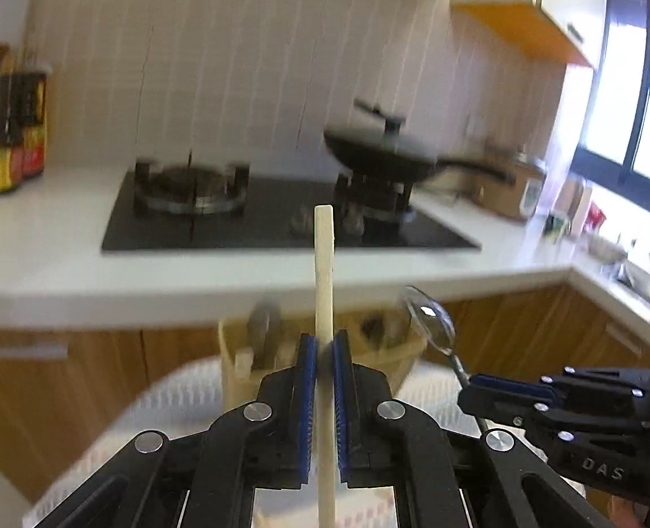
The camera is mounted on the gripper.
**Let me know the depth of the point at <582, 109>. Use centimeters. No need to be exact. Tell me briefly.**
The range from the camera to the point at <582, 109> is 115 cm.

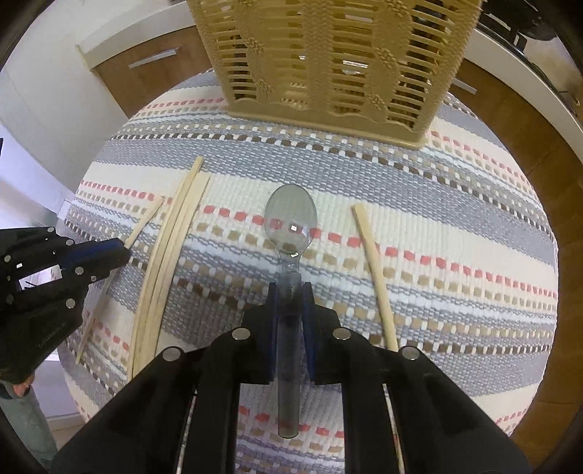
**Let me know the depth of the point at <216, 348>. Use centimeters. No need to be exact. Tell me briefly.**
The range from the camera to the point at <216, 348> is 7 cm.

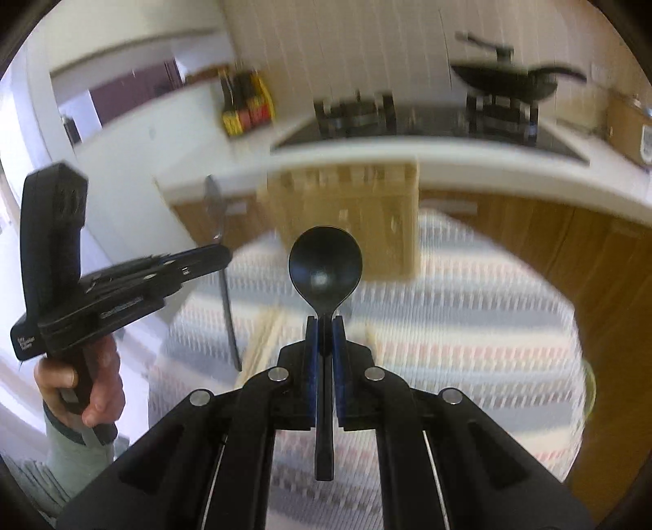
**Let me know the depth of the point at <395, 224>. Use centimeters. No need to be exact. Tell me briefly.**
The range from the camera to the point at <395, 224> is 26 cm.

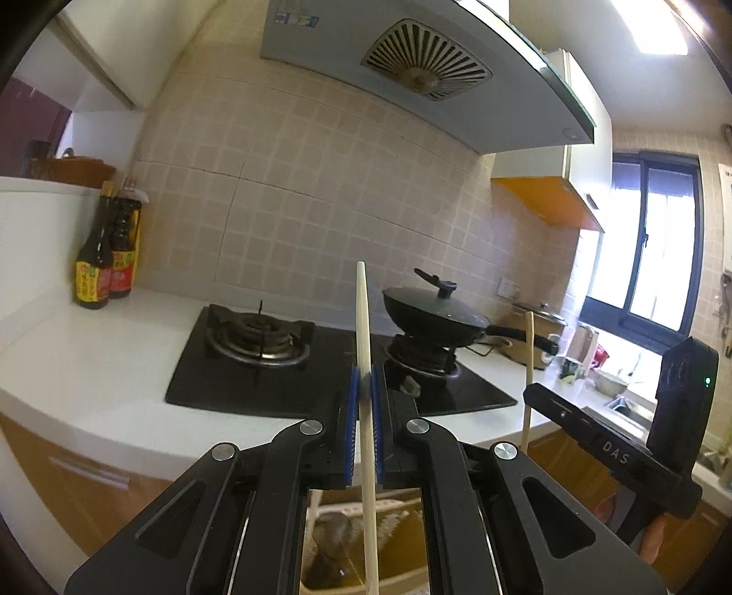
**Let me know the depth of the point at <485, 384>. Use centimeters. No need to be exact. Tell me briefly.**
The range from the camera to the point at <485, 384> is 67 cm.

